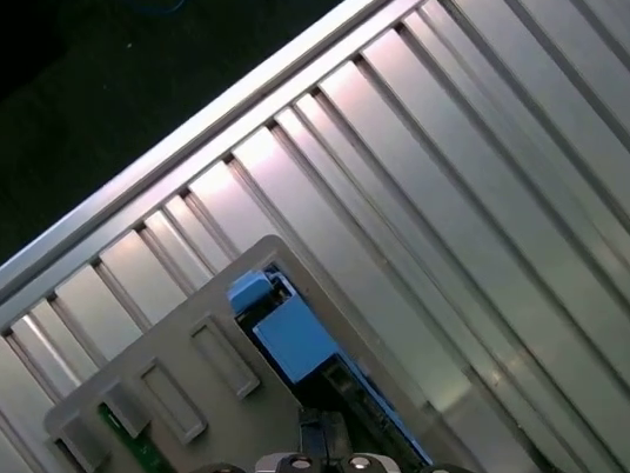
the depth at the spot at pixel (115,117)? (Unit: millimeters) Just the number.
1130
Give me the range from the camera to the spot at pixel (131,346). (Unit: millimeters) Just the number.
312
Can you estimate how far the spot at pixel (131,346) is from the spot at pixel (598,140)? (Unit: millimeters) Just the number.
368
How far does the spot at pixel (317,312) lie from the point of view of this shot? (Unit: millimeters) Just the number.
324
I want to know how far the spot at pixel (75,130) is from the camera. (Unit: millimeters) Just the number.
1121
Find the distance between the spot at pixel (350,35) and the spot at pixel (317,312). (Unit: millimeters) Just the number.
202
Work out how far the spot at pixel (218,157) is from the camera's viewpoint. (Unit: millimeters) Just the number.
330
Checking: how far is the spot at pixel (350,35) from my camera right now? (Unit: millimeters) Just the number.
341
